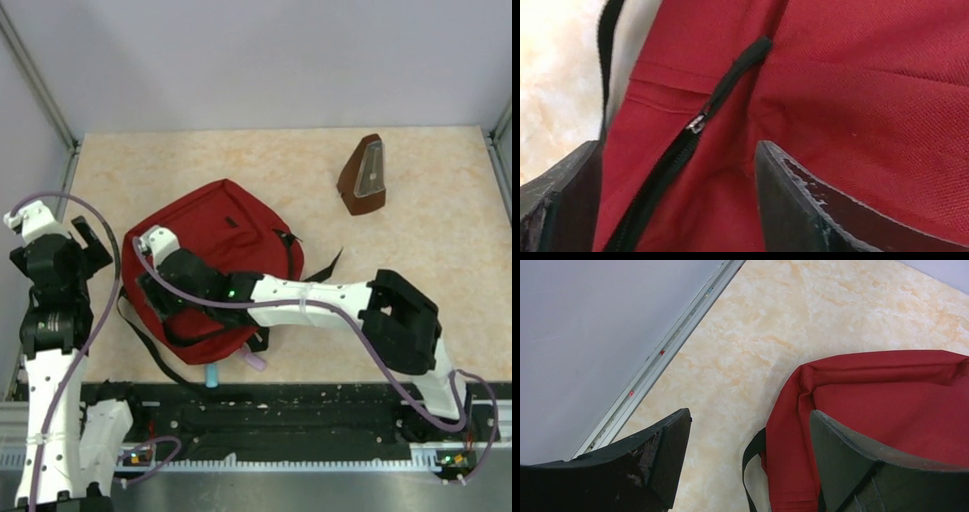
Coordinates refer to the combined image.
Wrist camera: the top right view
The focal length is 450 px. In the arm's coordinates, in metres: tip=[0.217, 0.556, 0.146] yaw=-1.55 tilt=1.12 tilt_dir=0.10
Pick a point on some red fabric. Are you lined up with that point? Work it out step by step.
Red fabric: pixel (954, 42)
Spot straight below the gripper: (700, 162)
Gap right in the picture ~ 0.098 m
Gap up in the picture ~ 0.038 m
Picture right, in the arm's axes = (cos(yaw), sin(yaw)) = (cos(-1.55), sin(-1.55)) = (0.021, -1.000)
Picture up, in the arm's axes = (-sin(yaw), cos(yaw)) = (1.000, 0.021)
Move = gap right * picture right + gap up * picture up = 0.098 * (0.021, -1.000) + 0.038 * (1.000, 0.021) = (0.040, -0.097) m
Target = tip + move = (0.217, 0.556) + (0.040, -0.097) = (0.257, 0.459) m
Distance to move = sqrt(0.040**2 + (-0.097)**2) = 0.105 m
Lined up (within 0.02 m)? 0.105 >= 0.02, so no
